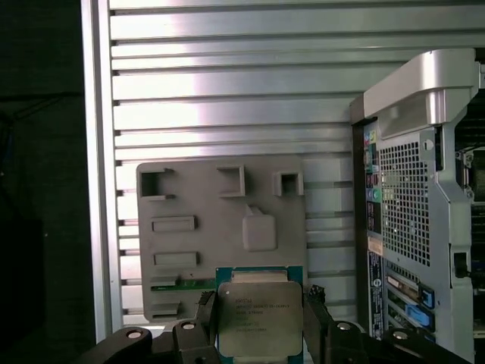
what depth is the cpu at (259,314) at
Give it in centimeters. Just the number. 15.0
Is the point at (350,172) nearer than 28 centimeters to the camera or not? no
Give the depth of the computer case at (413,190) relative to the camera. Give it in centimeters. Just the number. 27.8
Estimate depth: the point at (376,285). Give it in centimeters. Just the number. 38.2
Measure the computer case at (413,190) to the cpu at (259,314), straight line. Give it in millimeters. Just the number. 207
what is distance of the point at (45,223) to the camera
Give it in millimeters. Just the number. 1218
